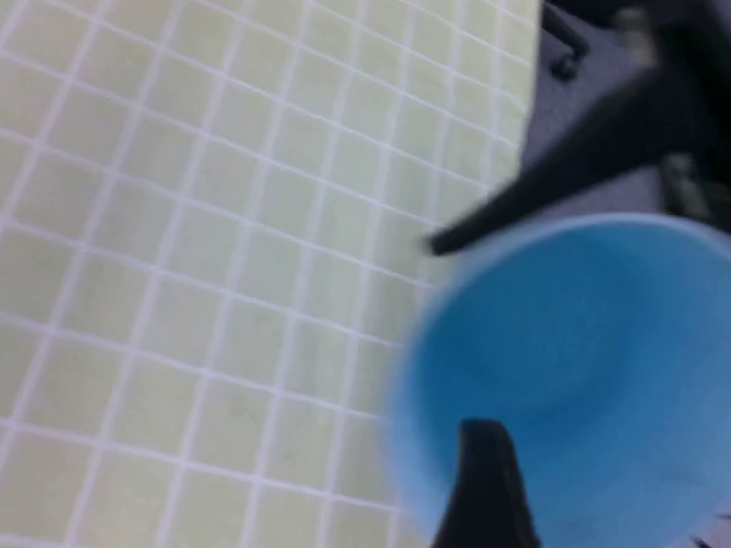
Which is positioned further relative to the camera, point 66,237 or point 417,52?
point 417,52

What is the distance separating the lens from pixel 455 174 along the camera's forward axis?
0.493m

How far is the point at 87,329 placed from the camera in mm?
355

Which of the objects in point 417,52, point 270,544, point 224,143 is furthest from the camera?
point 417,52

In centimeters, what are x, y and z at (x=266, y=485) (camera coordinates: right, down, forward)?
(-4.7, 10.2, 36.5)

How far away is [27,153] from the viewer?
375 millimetres

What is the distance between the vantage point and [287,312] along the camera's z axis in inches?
15.84

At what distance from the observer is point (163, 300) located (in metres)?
0.376

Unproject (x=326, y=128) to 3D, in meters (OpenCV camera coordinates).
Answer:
(-0.024, -0.088, 0.460)

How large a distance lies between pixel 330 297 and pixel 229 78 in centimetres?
14.2

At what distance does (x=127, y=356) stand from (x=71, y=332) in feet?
0.088

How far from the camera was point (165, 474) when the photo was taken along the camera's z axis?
1.137ft

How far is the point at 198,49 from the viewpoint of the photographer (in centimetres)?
44.2

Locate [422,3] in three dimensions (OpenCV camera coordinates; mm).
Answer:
(40, -194, 544)

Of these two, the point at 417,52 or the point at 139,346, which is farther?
the point at 417,52

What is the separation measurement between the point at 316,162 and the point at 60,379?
18.8 cm

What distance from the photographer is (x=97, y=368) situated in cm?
35.1

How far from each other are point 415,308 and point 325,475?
112 mm

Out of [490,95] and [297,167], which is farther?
[490,95]

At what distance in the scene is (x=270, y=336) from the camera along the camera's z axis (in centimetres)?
39.3

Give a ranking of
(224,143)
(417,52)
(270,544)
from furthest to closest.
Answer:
1. (417,52)
2. (224,143)
3. (270,544)

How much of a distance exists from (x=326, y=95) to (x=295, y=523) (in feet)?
0.835
